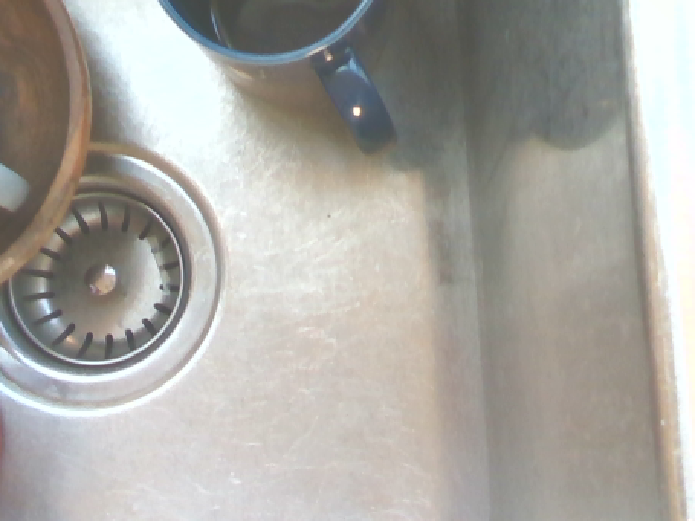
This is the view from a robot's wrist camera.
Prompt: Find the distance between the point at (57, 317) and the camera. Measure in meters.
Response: About 0.400 meters.

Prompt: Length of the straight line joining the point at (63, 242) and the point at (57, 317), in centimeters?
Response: My estimate is 3.3 centimeters.

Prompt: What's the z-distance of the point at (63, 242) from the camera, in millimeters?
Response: Roughly 400 millimeters.

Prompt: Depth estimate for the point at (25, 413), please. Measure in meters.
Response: That's 0.394 meters.

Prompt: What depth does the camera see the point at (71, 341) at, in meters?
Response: 0.399 meters or so.

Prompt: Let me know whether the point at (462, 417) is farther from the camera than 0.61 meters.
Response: No.

